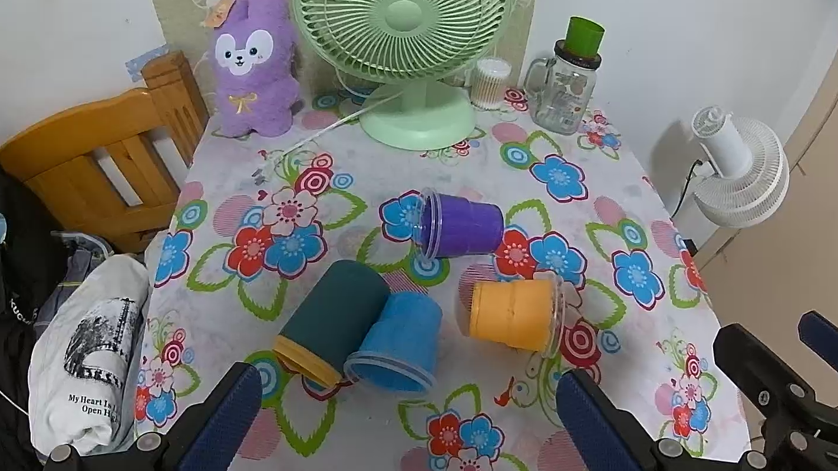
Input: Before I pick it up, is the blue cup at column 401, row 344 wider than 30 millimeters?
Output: Yes.
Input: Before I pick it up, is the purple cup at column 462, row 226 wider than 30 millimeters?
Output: Yes.
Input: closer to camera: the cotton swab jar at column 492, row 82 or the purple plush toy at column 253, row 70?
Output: purple plush toy
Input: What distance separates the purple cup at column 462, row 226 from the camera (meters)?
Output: 0.35
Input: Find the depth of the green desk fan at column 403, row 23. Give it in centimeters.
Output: 29
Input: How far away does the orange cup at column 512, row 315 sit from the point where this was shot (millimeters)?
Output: 298
